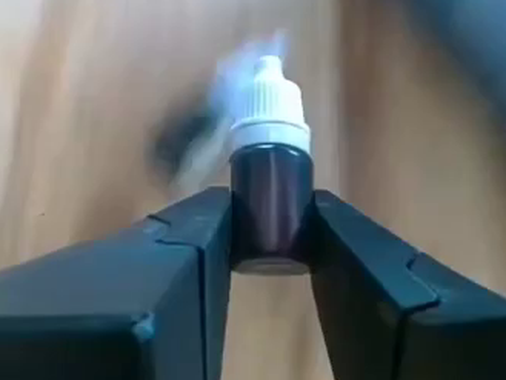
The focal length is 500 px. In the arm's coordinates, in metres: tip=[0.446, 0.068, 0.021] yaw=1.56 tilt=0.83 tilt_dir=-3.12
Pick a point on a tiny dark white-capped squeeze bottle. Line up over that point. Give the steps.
Tiny dark white-capped squeeze bottle: at (269, 173)
Going straight down, the gripper lands at: (273, 206)
Gap right in the picture ~ -0.001 m
Gap up in the picture ~ 0.002 m
Picture right, in the arm's axes = (cos(yaw), sin(yaw)) = (cos(1.56), sin(1.56)) = (0.011, 1.000)
Picture up, in the arm's axes = (-sin(yaw), cos(yaw)) = (-1.000, 0.011)
Move = gap right * picture right + gap up * picture up = -0.001 * (0.011, 1.000) + 0.002 * (-1.000, 0.011) = (-0.002, -0.001) m
Goal = tip + move = (0.446, 0.068) + (-0.002, -0.001) = (0.444, 0.067) m
Distance to move = sqrt((-0.002)**2 + (-0.001)**2) = 0.002 m
Lined up before moving (within 0.02 m)? 0.002 < 0.02, so yes
